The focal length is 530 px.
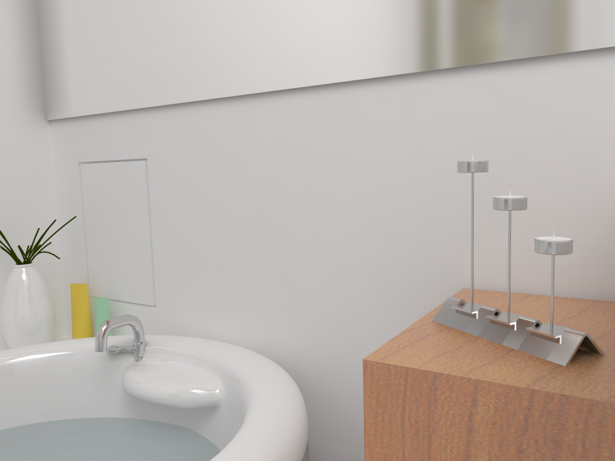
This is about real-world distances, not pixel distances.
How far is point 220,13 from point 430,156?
50 cm

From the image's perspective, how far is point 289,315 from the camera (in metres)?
1.01

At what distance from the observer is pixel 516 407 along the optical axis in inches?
17.7

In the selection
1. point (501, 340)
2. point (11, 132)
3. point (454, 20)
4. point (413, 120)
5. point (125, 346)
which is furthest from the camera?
point (11, 132)

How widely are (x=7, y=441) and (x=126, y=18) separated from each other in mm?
864

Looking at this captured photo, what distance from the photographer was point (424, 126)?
833 mm

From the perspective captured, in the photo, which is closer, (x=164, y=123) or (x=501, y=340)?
(x=501, y=340)

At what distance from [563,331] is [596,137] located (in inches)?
12.5

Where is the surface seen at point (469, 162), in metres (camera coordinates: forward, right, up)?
(0.60, 0.18, 0.08)

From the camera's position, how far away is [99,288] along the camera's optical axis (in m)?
1.30

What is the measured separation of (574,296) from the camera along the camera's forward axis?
75 centimetres

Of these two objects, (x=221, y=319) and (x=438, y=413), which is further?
(x=221, y=319)

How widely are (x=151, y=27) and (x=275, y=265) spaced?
56cm

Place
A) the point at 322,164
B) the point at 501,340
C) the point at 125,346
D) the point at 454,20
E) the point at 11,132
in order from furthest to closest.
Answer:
the point at 11,132 → the point at 125,346 → the point at 322,164 → the point at 454,20 → the point at 501,340

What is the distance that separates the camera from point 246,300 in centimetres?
106

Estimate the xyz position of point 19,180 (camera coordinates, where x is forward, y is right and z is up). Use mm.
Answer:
(1275, -689, 120)

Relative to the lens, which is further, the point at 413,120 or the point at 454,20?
the point at 413,120

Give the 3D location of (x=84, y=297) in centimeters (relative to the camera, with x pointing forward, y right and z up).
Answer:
(129, -54, -16)

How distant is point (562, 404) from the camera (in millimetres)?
431

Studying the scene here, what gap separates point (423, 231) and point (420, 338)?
0.30 m

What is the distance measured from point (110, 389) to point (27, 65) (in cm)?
80

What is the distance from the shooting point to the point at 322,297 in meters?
0.97

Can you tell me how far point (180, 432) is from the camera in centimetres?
97
